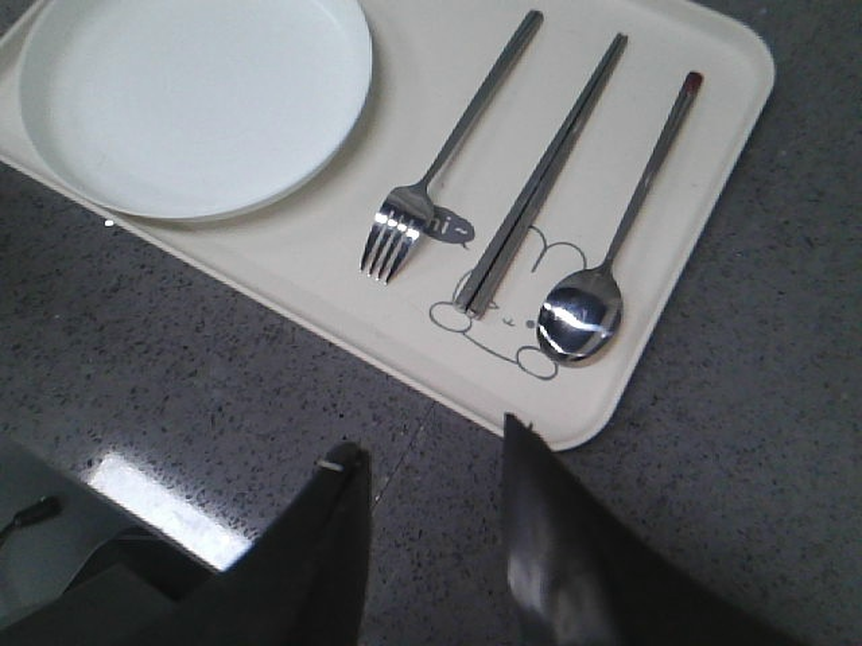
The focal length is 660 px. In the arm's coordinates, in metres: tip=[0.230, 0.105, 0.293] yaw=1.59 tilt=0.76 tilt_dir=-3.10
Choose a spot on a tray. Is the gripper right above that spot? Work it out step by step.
Tray: pixel (288, 255)
Where the gripper would land: (452, 547)
Gap right in the image: about -0.077 m
Gap up in the image: about 0.139 m
Image right, in the arm's axes = (cos(yaw), sin(yaw)) = (cos(1.59), sin(1.59)) = (-0.019, 1.000)
Image up, in the arm's axes = (-sin(yaw), cos(yaw)) = (-1.000, -0.019)
Move = gap right * image right + gap up * image up = -0.077 * (-0.019, 1.000) + 0.139 * (-1.000, -0.019) = (-0.138, -0.080) m
Target = tip + move = (0.230, 0.105) + (-0.138, -0.080) = (0.092, 0.025) m
Distance to move = sqrt((-0.138)^2 + (-0.080)^2) = 0.160 m
Lined up (within 0.02 m)? 0.160 >= 0.02, so no
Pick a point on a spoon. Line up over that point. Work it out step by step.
Spoon: pixel (582, 310)
Where the gripper would land: (452, 547)
Gap right in the image: about 0.064 m
Gap up in the image: about 0.102 m
Image right, in the arm's axes = (cos(yaw), sin(yaw)) = (cos(1.59), sin(1.59)) = (-0.019, 1.000)
Image up, in the arm's axes = (-sin(yaw), cos(yaw)) = (-1.000, -0.019)
Move = gap right * image right + gap up * image up = 0.064 * (-0.019, 1.000) + 0.102 * (-1.000, -0.019) = (-0.103, 0.062) m
Target = tip + move = (0.230, 0.105) + (-0.103, 0.062) = (0.127, 0.167) m
Distance to move = sqrt((-0.103)^2 + 0.062^2) = 0.120 m
Lined up before the move (within 0.02 m)? 0.120 >= 0.02, so no
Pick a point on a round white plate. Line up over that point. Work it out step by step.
Round white plate: pixel (169, 108)
Where the gripper would land: (452, 547)
Gap right in the image: about -0.146 m
Gap up in the image: about 0.226 m
Image right, in the arm's axes = (cos(yaw), sin(yaw)) = (cos(1.59), sin(1.59)) = (-0.019, 1.000)
Image up, in the arm's axes = (-sin(yaw), cos(yaw)) = (-1.000, -0.019)
Move = gap right * image right + gap up * image up = -0.146 * (-0.019, 1.000) + 0.226 * (-1.000, -0.019) = (-0.223, -0.150) m
Target = tip + move = (0.230, 0.105) + (-0.223, -0.150) = (0.007, -0.045) m
Distance to move = sqrt((-0.223)^2 + (-0.150)^2) = 0.269 m
Lined up before the move (within 0.02 m)? 0.269 >= 0.02, so no
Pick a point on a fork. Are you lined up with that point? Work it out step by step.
Fork: pixel (406, 214)
Where the gripper would land: (452, 547)
Gap right in the image: about -0.018 m
Gap up in the image: about 0.152 m
Image right, in the arm's axes = (cos(yaw), sin(yaw)) = (cos(1.59), sin(1.59)) = (-0.019, 1.000)
Image up, in the arm's axes = (-sin(yaw), cos(yaw)) = (-1.000, -0.019)
Move = gap right * image right + gap up * image up = -0.018 * (-0.019, 1.000) + 0.152 * (-1.000, -0.019) = (-0.152, -0.021) m
Target = tip + move = (0.230, 0.105) + (-0.152, -0.021) = (0.078, 0.084) m
Distance to move = sqrt((-0.152)^2 + (-0.021)^2) = 0.153 m
Lined up (within 0.02 m)? 0.153 >= 0.02, so no
